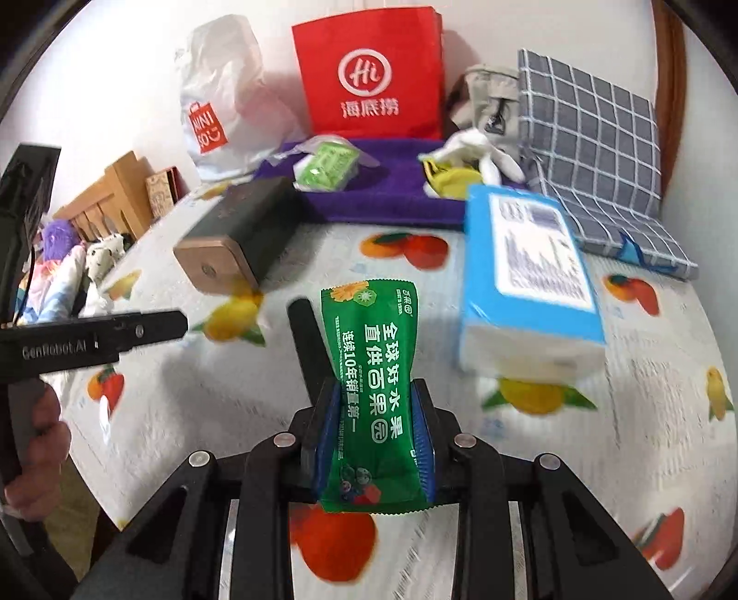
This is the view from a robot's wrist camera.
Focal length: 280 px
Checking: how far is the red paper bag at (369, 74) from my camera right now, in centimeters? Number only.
32.3
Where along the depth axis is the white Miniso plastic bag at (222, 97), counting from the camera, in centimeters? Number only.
30.5
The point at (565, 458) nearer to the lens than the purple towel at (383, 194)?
Yep.
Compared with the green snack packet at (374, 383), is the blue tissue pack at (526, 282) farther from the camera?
Yep.
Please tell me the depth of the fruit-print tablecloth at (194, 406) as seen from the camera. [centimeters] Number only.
17.2
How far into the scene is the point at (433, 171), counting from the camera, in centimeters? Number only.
29.6
